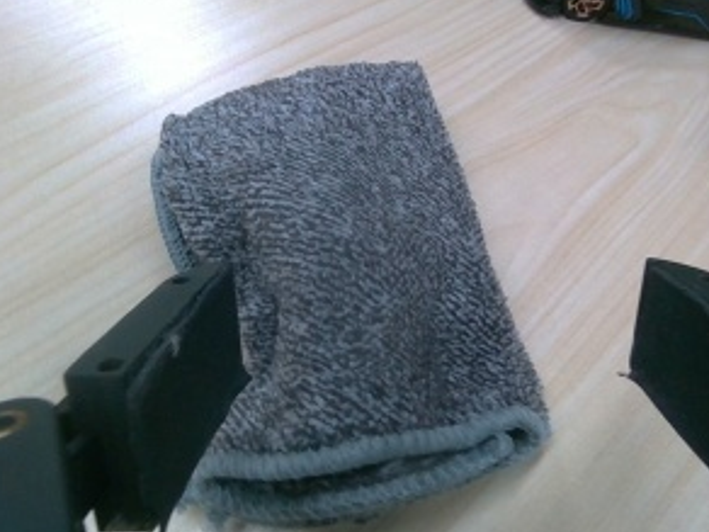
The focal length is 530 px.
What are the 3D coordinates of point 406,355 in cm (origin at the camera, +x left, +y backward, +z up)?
(-1.2, -12.0, -2.0)

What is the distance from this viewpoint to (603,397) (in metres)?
0.16

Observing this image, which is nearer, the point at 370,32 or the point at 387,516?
the point at 387,516

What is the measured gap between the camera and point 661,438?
5.93 inches

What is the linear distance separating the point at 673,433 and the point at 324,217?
122 mm

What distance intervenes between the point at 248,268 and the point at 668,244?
5.90 inches

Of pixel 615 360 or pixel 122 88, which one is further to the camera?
pixel 122 88

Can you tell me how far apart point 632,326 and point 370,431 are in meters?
0.11

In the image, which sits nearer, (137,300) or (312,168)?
(312,168)

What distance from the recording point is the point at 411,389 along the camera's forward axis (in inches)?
4.65

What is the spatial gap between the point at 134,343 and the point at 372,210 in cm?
7.3

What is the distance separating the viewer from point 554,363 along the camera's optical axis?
6.37 inches

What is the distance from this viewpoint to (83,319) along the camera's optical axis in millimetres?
166

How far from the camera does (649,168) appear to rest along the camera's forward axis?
0.20 m

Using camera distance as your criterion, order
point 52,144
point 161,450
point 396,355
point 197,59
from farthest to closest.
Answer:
point 197,59
point 52,144
point 396,355
point 161,450

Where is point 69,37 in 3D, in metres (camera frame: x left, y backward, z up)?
(0.122, -0.231, 0.098)

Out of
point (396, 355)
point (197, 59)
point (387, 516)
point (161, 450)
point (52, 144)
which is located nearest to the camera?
point (161, 450)

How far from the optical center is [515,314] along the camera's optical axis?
170mm

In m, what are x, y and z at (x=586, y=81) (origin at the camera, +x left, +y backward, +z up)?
(-0.104, -0.228, 0.083)

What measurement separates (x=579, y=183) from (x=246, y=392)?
15.1 cm

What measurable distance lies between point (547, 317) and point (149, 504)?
0.13 m

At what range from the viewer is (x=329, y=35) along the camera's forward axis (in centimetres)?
23.8

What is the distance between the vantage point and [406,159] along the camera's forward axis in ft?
0.51
